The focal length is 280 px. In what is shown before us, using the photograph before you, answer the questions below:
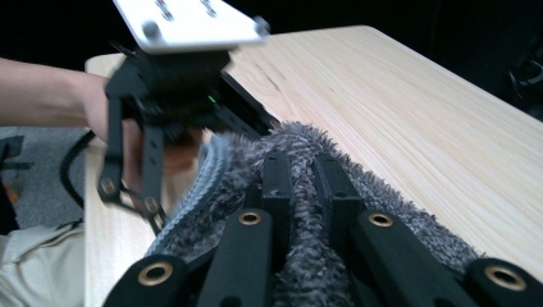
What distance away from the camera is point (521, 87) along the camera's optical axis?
1.45 m

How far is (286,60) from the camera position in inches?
19.91

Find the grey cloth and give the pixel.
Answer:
(410, 224)

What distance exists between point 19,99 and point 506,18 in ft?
5.45

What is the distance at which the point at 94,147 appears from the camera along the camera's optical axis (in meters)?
0.32

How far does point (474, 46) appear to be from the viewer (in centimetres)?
131.9

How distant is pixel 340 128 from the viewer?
37.0cm

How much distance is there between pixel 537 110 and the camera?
4.828ft

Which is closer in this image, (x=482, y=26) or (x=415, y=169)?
(x=415, y=169)

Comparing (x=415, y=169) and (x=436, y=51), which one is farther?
(x=436, y=51)

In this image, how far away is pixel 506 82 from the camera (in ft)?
4.78

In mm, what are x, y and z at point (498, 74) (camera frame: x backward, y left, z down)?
(-1408, -1160, -401)

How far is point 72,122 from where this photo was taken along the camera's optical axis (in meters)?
0.25

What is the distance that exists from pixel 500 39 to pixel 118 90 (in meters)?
1.65

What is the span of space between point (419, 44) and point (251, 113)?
5.020 ft

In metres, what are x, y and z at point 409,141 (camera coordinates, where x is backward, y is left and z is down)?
(-0.361, -0.179, -0.016)

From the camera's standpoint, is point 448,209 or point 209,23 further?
point 448,209

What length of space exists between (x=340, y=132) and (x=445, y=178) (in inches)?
5.18
